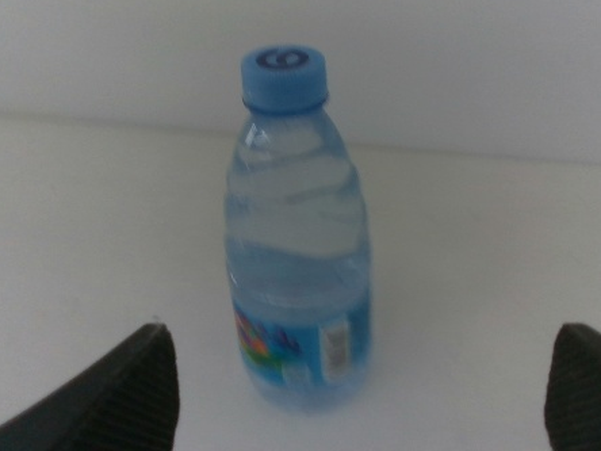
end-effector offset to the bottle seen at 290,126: Left: 0.022 meters, up: 0.021 meters, forward: 0.116 meters
